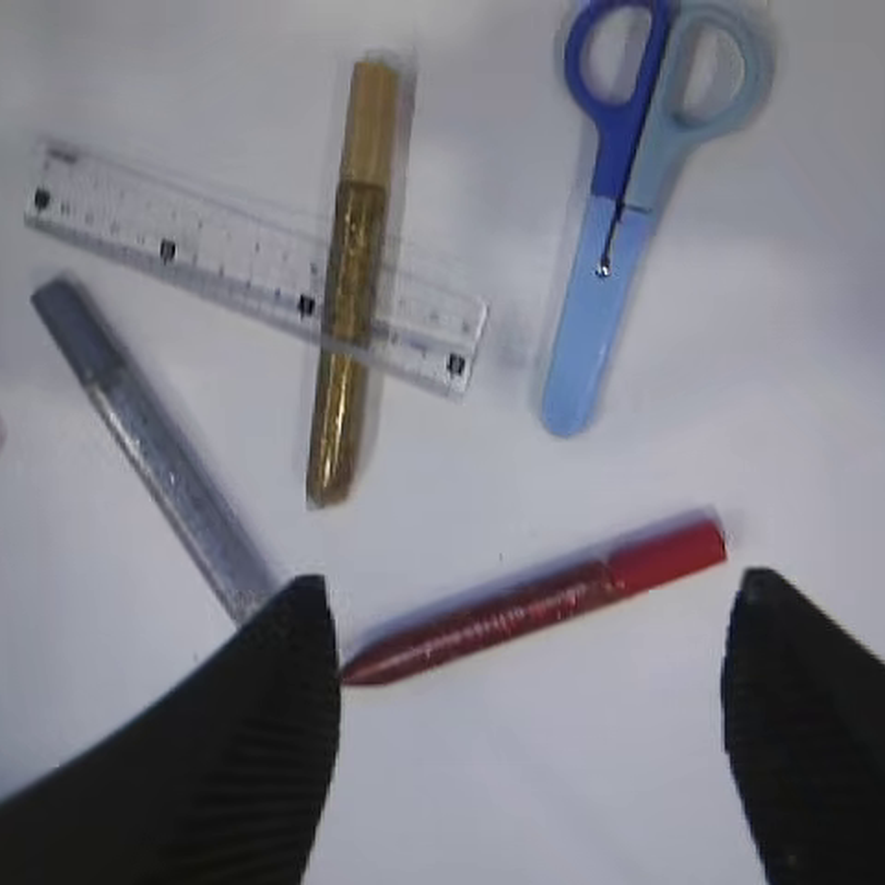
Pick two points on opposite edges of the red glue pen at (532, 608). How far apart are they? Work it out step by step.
Physical size ~ 1.5 cm
Endpoints: (523, 583), (540, 630)
Apparent size = sqrt((540 - 523)**2 + (630 - 583)**2) = 50 px
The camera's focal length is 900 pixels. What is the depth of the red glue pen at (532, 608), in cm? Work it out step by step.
Depth = focal length * physical size / apparent size = 900 * 1.5 / 50 = 27.0 cm
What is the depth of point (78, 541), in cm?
31.2
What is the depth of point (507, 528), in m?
0.279
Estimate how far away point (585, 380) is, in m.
0.263
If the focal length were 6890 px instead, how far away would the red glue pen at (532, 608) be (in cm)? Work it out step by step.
Depth = focal length * physical size / apparent size = 6890 * 1.5 / 50 = 206.7 cm
